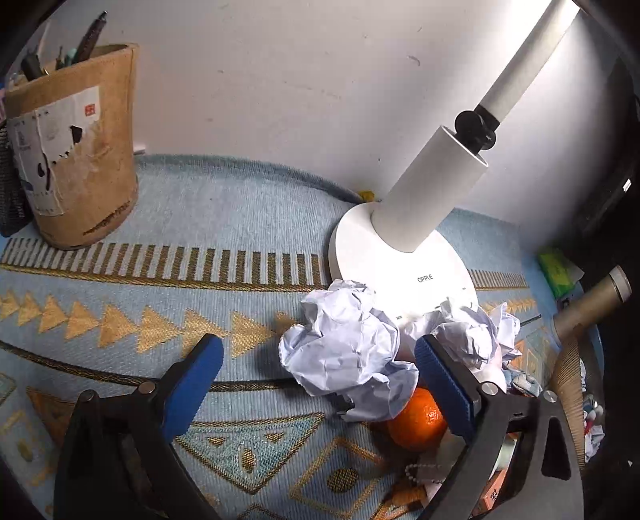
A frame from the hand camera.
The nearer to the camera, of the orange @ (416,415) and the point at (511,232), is the orange @ (416,415).
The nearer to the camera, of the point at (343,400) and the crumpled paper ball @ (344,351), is the crumpled paper ball @ (344,351).
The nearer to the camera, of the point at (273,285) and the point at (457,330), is the point at (457,330).
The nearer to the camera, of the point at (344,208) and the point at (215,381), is the point at (215,381).
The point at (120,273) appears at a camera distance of 0.116 m.
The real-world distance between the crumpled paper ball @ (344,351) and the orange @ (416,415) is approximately 0.056 m.
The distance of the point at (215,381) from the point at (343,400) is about 0.072 m.
